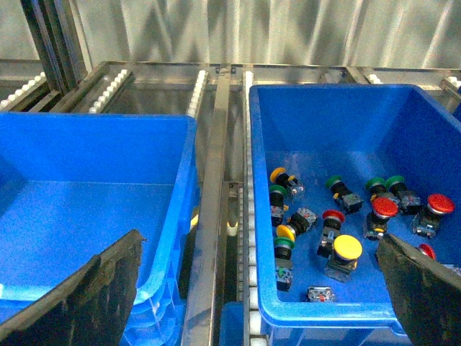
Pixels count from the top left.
In this picture, the yellow button at (348,248) is left of the gripper or right?
Answer: right
Tell me how much farther the gripper must advance to line up with the yellow button at (348,248). [inches] Leave out the unit.
Answer: 9.1
To line the tool tip up with the yellow button at (348,248), do you move up or down in the image?
Answer: down
